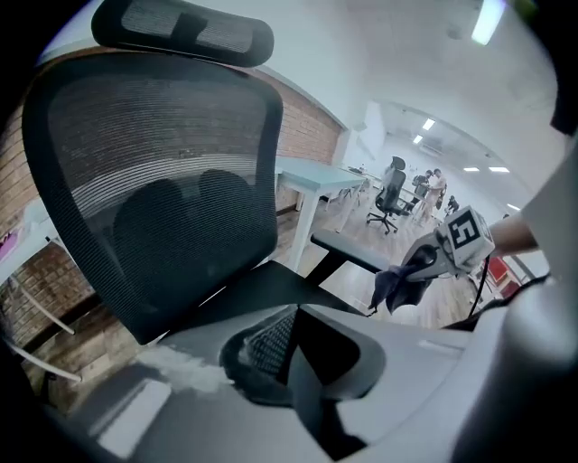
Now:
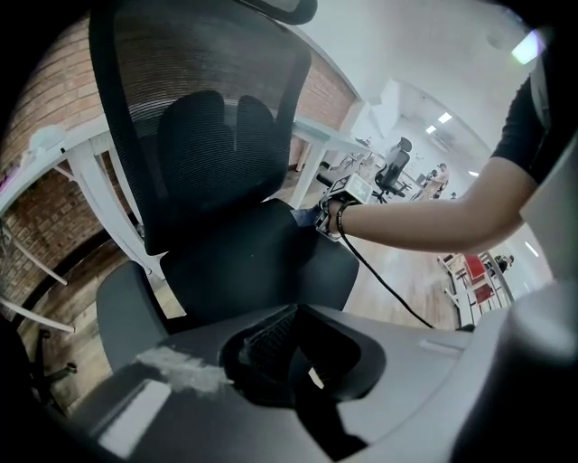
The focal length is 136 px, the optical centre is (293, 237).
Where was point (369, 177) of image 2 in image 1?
[369, 201]
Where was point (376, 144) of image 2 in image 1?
[369, 168]
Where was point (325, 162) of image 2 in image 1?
[323, 196]
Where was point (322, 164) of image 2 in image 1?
[321, 200]
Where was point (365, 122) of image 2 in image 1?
[355, 149]
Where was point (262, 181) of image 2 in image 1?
[250, 251]
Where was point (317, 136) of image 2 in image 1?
[307, 185]
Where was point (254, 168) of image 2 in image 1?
[237, 242]
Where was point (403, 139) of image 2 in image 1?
[395, 158]
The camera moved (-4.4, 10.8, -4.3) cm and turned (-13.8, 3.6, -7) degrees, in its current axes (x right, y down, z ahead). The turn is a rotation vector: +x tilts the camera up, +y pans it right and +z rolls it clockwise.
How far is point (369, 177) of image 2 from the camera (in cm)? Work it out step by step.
Match in image 1: (369, 201)
Lens distortion: too large to triangulate
Depth by eye ≈ 311.4 cm
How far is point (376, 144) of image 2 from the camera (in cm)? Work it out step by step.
Match in image 1: (369, 168)
Lens distortion: too large to triangulate
Depth by eye ≈ 278.2 cm
